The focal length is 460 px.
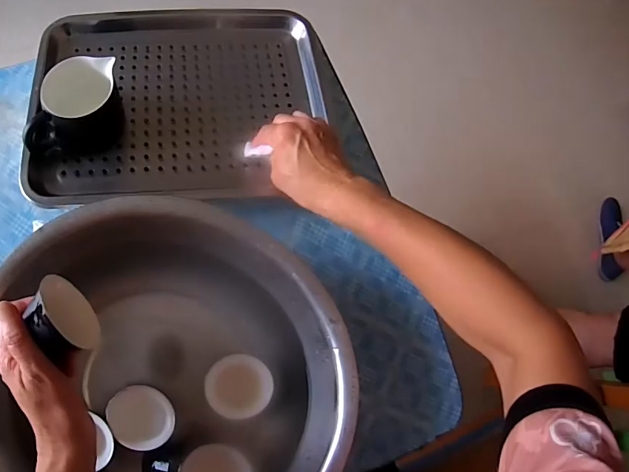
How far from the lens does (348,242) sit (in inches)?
20.70

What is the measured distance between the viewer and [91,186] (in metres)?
0.439

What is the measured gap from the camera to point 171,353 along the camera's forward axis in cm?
42.6

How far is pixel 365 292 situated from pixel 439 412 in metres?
0.170

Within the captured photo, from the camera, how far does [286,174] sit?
0.419 m

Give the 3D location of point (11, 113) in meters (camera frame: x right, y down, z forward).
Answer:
(-0.374, -0.145, 0.459)

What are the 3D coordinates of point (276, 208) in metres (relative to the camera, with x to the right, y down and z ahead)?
(-0.043, -0.032, 0.514)

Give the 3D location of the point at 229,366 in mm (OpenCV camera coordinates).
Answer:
(-75, 121, 399)

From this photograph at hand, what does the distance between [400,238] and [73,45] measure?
457 mm

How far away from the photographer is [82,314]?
30.2 centimetres

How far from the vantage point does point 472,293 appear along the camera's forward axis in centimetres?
34.1

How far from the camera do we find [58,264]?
36.5 cm

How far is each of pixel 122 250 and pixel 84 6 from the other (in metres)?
1.162

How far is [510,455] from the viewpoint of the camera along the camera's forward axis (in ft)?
0.837

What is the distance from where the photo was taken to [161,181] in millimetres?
464

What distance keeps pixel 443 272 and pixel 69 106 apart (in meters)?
0.381

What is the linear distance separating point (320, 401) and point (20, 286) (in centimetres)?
29.0
